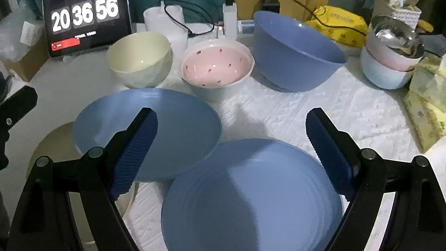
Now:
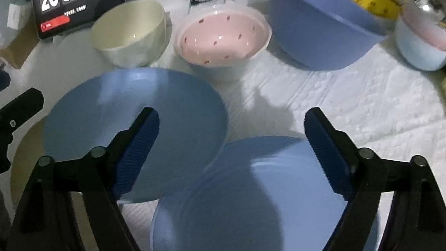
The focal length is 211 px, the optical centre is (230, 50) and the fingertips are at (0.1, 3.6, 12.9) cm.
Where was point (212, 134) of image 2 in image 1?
[209, 136]
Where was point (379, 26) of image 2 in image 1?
[344, 56]
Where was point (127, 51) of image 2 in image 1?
[138, 74]
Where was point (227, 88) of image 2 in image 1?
[220, 105]
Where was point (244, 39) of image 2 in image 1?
[233, 67]
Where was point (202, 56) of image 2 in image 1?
[200, 80]
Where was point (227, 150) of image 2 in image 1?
[219, 148]
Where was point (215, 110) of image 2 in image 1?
[210, 121]
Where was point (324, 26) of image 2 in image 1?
[296, 58]
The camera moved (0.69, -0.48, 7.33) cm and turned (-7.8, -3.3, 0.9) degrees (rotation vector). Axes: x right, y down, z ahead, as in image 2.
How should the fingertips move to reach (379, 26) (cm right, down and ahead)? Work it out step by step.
In image 1: (344, 56)
Lens distortion: too large to triangulate
Depth ≈ 21.8 cm
Right of the camera ≈ 18.8 cm
Down from the camera ≈ -3.0 cm
Offset = (right, down, depth) - fingertips = (18.8, -3.0, 21.8) - (0.1, 3.6, 12.9) = (18.7, -6.6, 8.9) cm
Between the fingers? no
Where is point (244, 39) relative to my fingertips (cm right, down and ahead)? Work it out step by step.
In image 1: (233, 67)
Lens distortion: small
Without the rotation = (233, 67) rotated by (7.8, 3.3, -0.9) degrees = (245, 38)
Shift in x = 245 - 244 = 1 px, too small to triangulate
Depth ≈ 30.0 cm
Right of the camera = (x - centre x) * depth / focal length = (244 - 230) * 30.0 / 211 = 2.0 cm
Down from the camera = (y - centre y) * depth / focal length = (39 - 50) * 30.0 / 211 = -1.6 cm
Offset = (right, down, depth) - fingertips = (2.0, -1.6, 30.0) - (0.1, 3.6, 12.9) = (1.9, -5.2, 17.1) cm
Between the fingers? no
